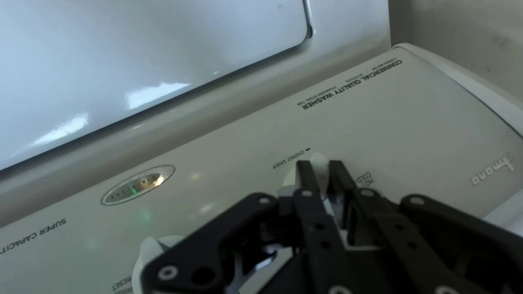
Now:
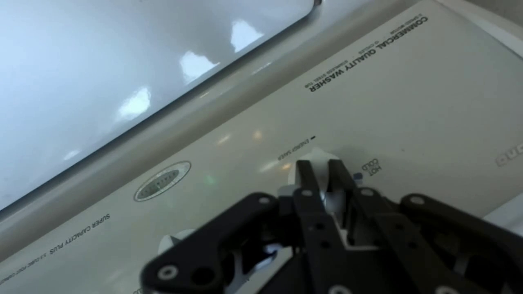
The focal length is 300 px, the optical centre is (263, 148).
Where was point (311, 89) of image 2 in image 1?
[303, 107]
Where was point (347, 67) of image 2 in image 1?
[336, 91]
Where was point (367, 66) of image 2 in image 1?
[354, 93]
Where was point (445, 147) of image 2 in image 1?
[428, 165]
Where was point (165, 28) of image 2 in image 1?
[169, 27]
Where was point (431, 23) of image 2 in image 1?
[405, 66]
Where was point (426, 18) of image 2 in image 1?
[401, 61]
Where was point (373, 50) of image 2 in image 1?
[359, 81]
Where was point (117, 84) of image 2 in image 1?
[104, 73]
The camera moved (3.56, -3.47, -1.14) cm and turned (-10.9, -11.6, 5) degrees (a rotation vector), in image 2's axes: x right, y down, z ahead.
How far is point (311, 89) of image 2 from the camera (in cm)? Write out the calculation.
Match in image 1: (303, 107)
Lens distortion: small
Without the rotation = (303, 107) rotated by (10.9, 11.6, -5) degrees = (364, 36)
Parallax in x = 364 − 311 = 53 px
Pixels from centre = 364 − 263 = 101 px
Depth = (focal length × move right − pixels from centre × move ahead) ÷ parallax = (300 × 3.56 − 101 × (-1.14)) ÷ 53 = (1068 − (-115.14)) ÷ 53 = 1183.14 ÷ 53 = 22.3 cm
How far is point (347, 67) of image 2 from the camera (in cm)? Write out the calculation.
Match in image 1: (336, 91)
Lens distortion: small
Without the rotation = (336, 91) rotated by (10.9, 11.6, -5) degrees = (403, 12)
Parallax in x = 403 − 347 = 56 px
Pixels from centre = 403 − 263 = 140 px
Depth = (focal length × move right − pixels from centre × move ahead) ÷ parallax = (300 × 3.56 − 140 × (-1.14)) ÷ 56 = (1068 − (-159.6)) ÷ 56 = 1227.6 ÷ 56 = 21.9 cm
